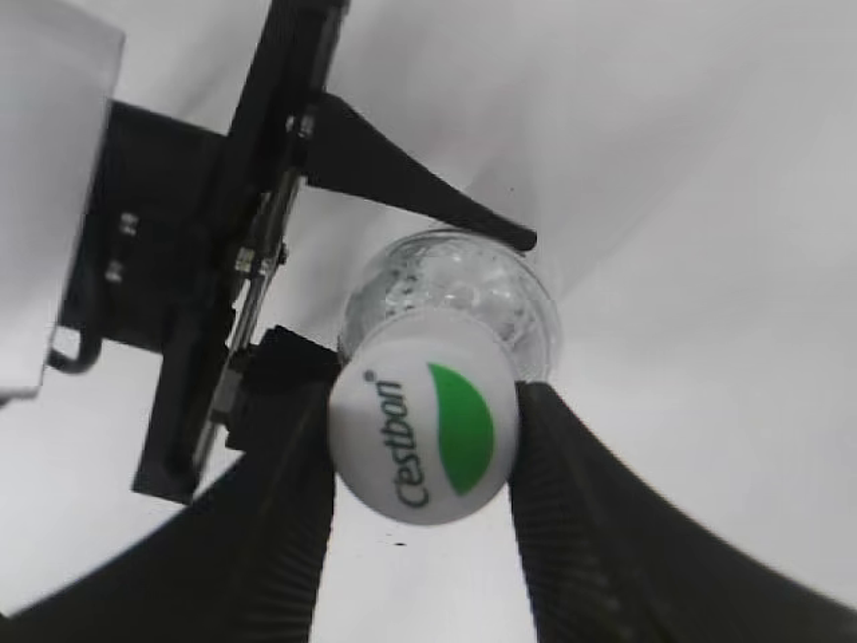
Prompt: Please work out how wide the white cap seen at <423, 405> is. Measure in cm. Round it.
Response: 3 cm.

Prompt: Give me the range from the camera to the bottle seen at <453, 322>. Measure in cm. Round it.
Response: 11 cm.

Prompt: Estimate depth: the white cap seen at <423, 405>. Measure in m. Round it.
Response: 0.10 m.

